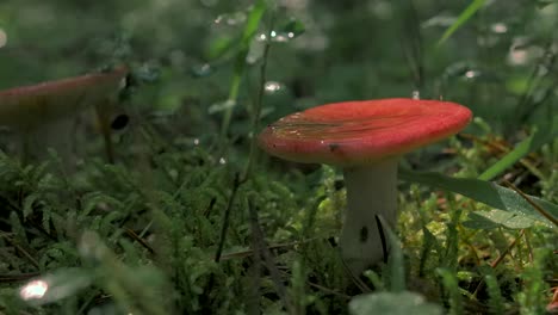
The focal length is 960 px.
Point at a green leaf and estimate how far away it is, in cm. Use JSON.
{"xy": [497, 220], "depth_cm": 31.9}
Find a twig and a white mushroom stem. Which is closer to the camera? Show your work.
Twig: pixel (227, 218), depth ≈ 30.0 cm
White mushroom stem: pixel (366, 210), depth ≈ 33.1 cm
Depths: 30.0 < 33.1
Closer: twig
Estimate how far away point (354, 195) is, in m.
0.33
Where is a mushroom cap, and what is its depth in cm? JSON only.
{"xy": [361, 129], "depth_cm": 30.6}
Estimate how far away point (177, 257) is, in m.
0.30
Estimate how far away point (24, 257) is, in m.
0.34
